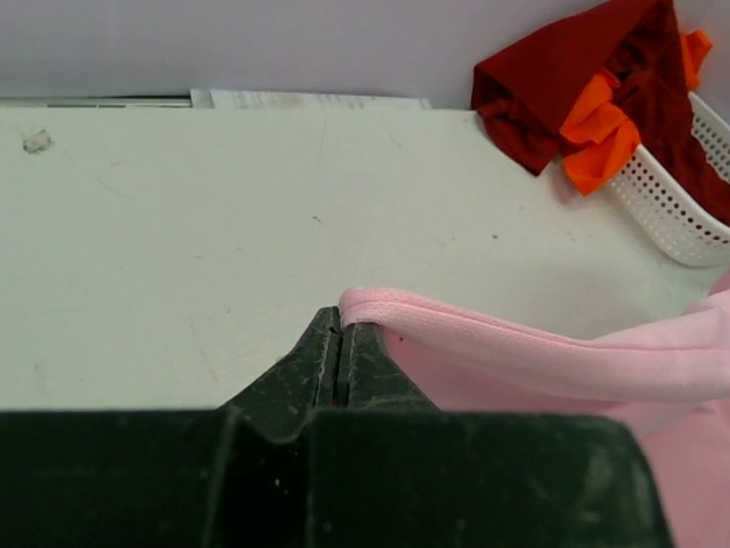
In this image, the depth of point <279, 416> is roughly 7.7 cm.
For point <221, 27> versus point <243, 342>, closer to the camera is point <243, 342>.
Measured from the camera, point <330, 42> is 62.7 cm away.
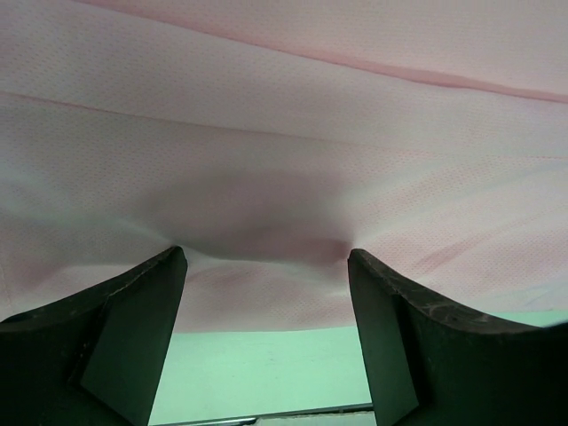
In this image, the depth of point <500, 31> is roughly 10.6 cm.
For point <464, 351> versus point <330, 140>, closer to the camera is point <464, 351>.
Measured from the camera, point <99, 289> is 9.7 cm away.
